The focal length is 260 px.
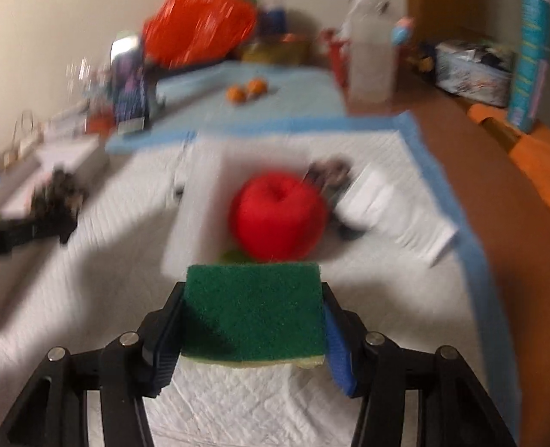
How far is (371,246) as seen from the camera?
19.5 cm

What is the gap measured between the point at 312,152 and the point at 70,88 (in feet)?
3.203

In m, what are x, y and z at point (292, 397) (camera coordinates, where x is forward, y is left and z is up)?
(0.128, -0.012, -0.099)

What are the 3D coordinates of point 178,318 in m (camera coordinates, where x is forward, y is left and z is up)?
(0.087, 0.035, -0.035)

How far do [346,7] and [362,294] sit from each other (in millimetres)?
797

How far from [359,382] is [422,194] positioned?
21.9 centimetres

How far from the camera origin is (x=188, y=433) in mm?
112

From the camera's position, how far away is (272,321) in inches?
3.72

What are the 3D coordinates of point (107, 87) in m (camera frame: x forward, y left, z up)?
(0.487, 0.403, 0.335)

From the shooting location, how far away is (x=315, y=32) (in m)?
0.629

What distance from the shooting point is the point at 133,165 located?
30.8 cm

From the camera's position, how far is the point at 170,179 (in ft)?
0.905

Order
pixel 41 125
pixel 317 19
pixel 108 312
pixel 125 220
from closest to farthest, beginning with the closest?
1. pixel 108 312
2. pixel 125 220
3. pixel 317 19
4. pixel 41 125

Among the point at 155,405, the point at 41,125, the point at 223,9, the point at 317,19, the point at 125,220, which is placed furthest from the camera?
the point at 41,125

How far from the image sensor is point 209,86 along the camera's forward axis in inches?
19.68

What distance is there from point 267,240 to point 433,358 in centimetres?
11.4

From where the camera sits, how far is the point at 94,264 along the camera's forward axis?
0.654 ft

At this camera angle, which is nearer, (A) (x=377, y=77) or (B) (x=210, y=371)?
(B) (x=210, y=371)

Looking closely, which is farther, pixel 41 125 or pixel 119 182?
pixel 41 125

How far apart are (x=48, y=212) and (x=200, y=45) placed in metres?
0.481

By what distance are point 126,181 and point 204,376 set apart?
0.249 meters

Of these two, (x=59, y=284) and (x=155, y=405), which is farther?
(x=59, y=284)

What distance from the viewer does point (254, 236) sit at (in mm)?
161
